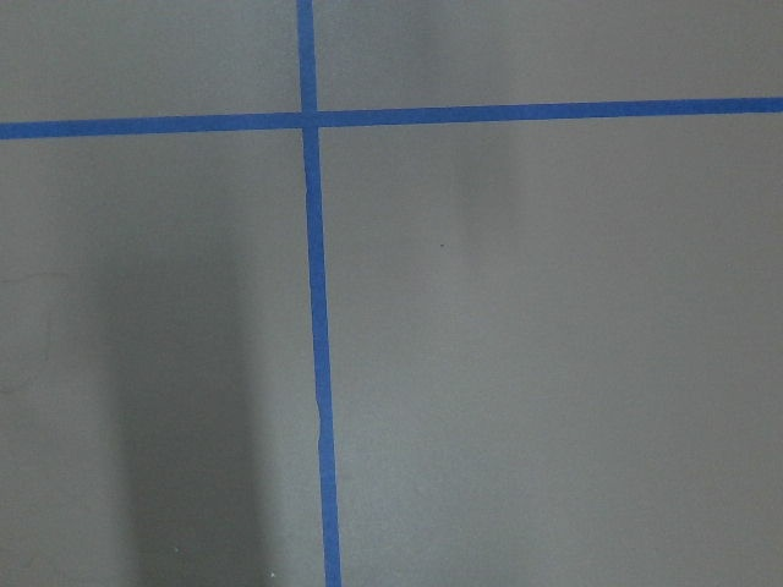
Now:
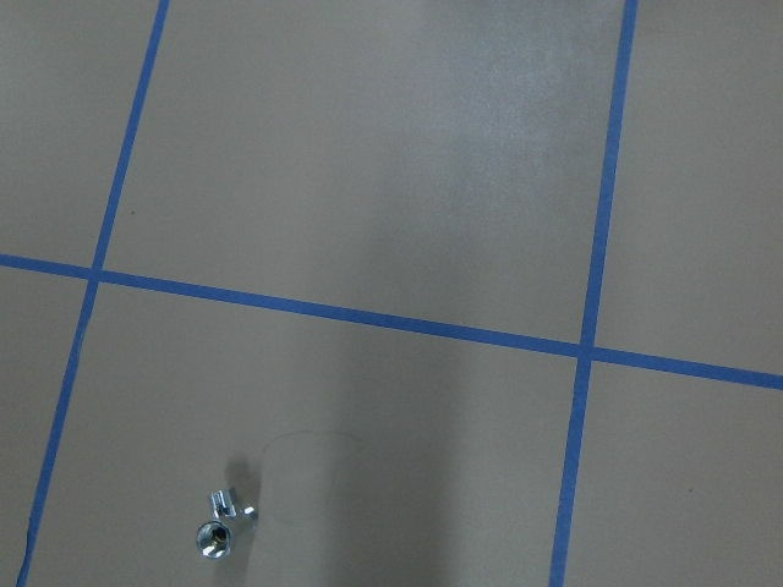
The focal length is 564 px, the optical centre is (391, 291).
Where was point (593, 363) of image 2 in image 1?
[320, 131]
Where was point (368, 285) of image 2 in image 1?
[36, 89]
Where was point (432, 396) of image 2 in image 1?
[146, 207]
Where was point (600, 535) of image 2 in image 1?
[359, 312]
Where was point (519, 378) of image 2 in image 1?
[242, 164]
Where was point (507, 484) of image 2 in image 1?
[252, 285]
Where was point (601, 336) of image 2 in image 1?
[323, 98]
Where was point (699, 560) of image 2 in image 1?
[461, 312]
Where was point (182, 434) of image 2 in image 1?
out of view
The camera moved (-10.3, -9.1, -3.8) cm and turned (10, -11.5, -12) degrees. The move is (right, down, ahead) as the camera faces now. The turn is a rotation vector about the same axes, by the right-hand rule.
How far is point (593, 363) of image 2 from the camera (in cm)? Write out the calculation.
Same point in image 1: (320, 131)
Lens distortion: small
Without the rotation = (320, 131) rotated by (-10, 11.5, 12) degrees = (457, 234)
Disparity in x = 457 - 593 = -136 px
Pixels from centre = 457 - 391 = 66 px
Depth = (focal length * move right - pixels from centre * move ahead) / disparity = (564 * (-10.3) - 66 * (-3.8)) / (-136) = (-5809.2 - (-250.8)) / (-136) = -5558.4 / (-136) = 40.9 cm
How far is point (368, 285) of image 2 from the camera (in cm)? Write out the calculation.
Same point in image 1: (36, 89)
Lens distortion: small
Without the rotation = (36, 89) rotated by (-10, 11.5, 12) degrees = (223, 158)
Disparity in x = 223 - 368 = -145 px
Pixels from centre = 223 - 391 = -168 px
Depth = (focal length * move right - pixels from centre * move ahead) / disparity = (564 * (-10.3) - (-168) * (-3.8)) / (-145) = (-5809.2 - 638.4) / (-145) = -6447.6 / (-145) = 44.5 cm
